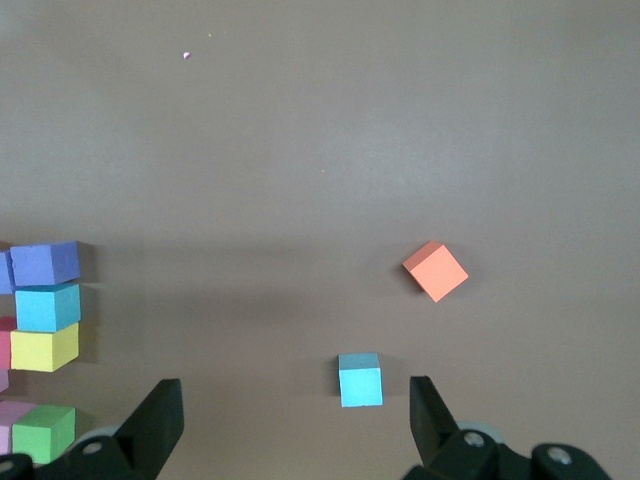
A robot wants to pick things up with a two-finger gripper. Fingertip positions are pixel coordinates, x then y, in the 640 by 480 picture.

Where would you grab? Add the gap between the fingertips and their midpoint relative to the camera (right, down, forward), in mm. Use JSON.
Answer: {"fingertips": [[411, 286], [455, 252]], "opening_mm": 81, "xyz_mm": [164, 42, 572]}

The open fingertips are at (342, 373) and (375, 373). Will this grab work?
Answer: No

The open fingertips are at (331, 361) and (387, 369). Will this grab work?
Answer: Yes

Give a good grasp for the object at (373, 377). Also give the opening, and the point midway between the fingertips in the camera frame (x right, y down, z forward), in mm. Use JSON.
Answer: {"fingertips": [[334, 379], [385, 376]], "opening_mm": 81, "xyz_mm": [58, 212, 602]}

